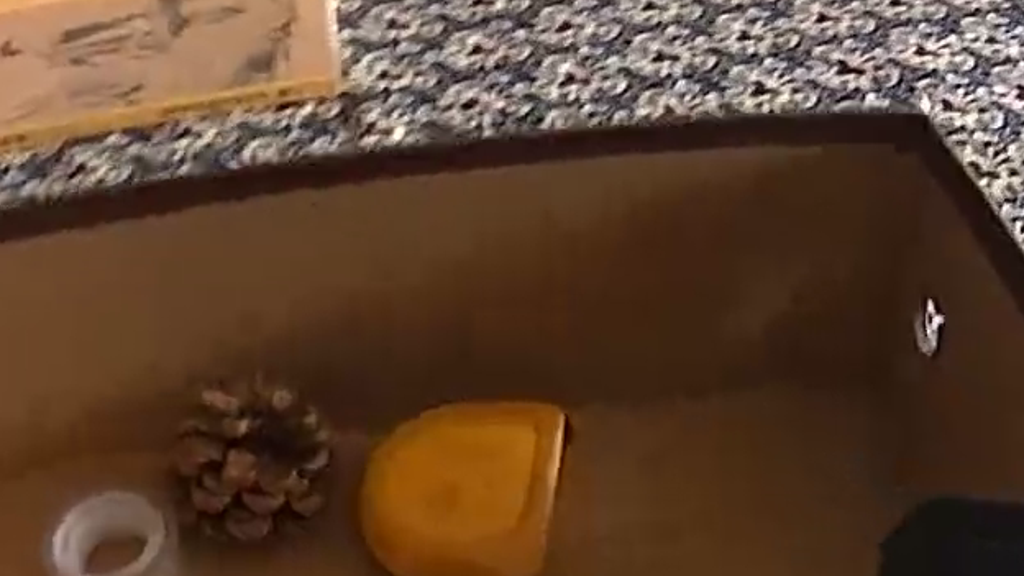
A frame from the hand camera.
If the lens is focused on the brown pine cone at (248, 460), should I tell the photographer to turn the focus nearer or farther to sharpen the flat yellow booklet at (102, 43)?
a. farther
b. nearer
a

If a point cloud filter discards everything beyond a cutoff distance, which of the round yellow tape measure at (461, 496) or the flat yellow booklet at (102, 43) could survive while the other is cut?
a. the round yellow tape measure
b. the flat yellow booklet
a

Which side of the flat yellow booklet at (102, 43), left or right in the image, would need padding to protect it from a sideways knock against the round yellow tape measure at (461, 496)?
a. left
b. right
b

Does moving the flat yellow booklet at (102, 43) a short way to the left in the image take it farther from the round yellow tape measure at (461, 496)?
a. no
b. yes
b

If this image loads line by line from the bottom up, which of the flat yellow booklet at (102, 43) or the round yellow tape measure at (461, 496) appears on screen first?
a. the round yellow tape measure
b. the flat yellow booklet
a

